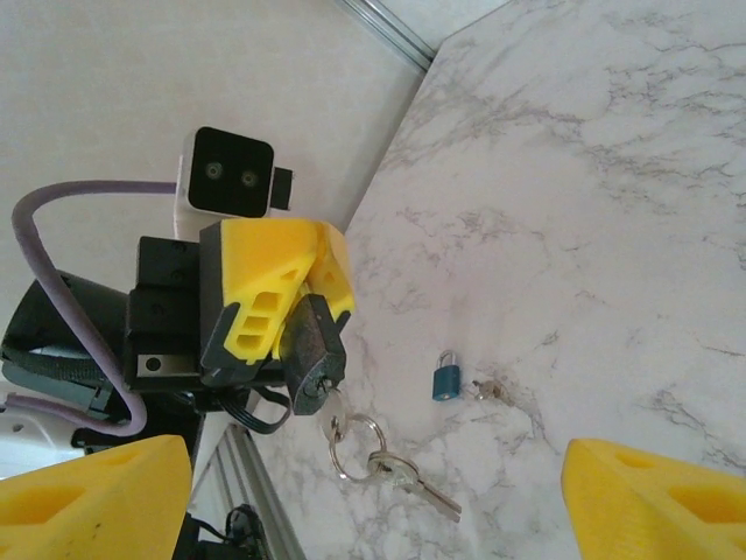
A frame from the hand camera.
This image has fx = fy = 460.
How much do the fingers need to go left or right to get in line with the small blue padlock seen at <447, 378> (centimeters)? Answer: 5.7 cm to the right
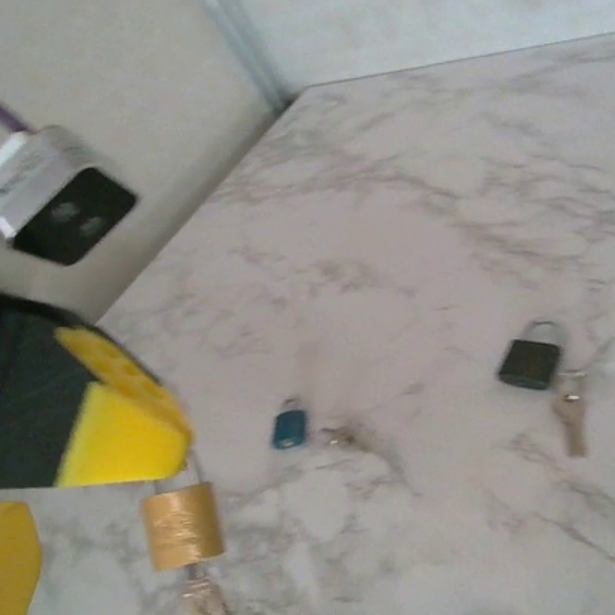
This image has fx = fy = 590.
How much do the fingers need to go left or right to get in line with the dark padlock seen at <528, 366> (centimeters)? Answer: 11.8 cm to the right
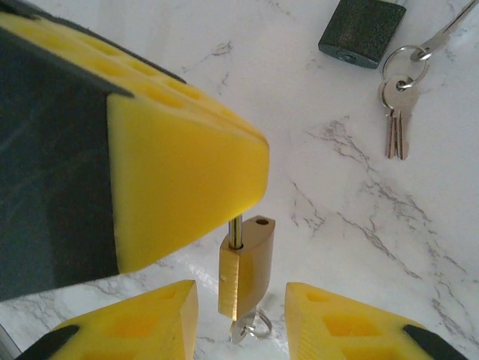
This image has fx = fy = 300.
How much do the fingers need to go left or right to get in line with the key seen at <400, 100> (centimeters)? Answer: 7.7 cm to the right
